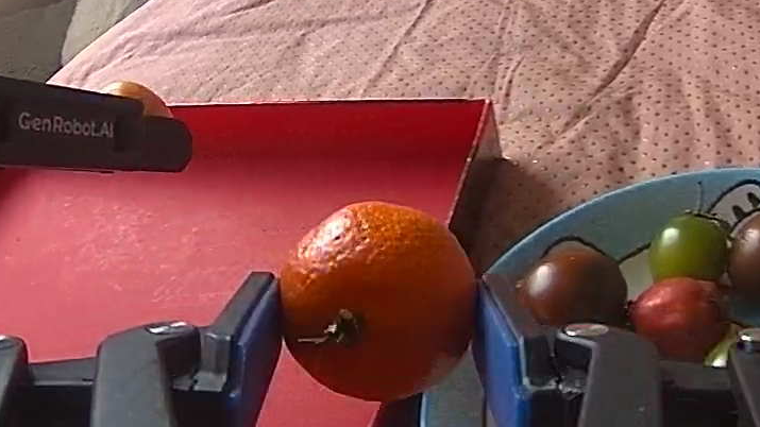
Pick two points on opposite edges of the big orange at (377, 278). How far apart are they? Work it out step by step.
True size ≈ 3.5 cm
Endpoints: (377, 202), (377, 399)
Size in pixels = 399 - 202 = 197 px
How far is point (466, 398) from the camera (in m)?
0.254
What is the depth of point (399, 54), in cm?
47.2
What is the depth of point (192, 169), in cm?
43.1
